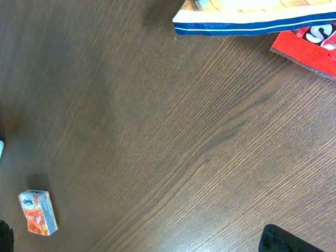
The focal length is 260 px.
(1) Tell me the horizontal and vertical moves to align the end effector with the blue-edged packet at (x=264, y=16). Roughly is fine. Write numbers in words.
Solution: Right by ten centimetres, then up by eight centimetres.
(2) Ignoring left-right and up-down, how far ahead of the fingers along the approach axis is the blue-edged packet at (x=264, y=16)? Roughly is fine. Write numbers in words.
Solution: Fifteen centimetres.
